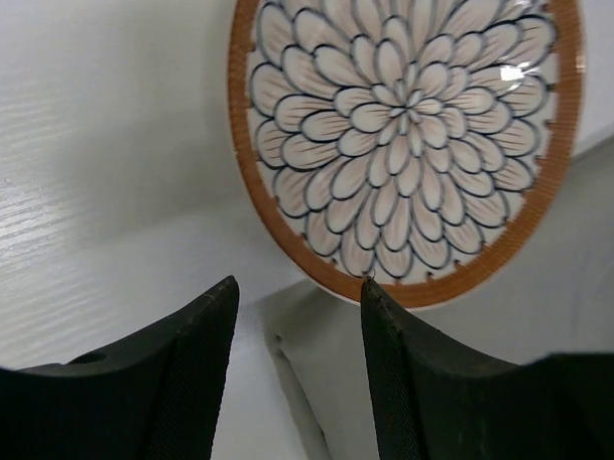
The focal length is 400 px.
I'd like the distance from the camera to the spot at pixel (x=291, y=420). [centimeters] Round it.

23 centimeters

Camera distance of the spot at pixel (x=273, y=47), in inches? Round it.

7 inches

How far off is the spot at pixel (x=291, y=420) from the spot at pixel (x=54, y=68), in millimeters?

209 millimeters

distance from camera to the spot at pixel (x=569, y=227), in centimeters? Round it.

30 centimeters

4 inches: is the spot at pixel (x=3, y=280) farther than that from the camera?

Yes

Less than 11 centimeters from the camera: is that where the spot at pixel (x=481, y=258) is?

No

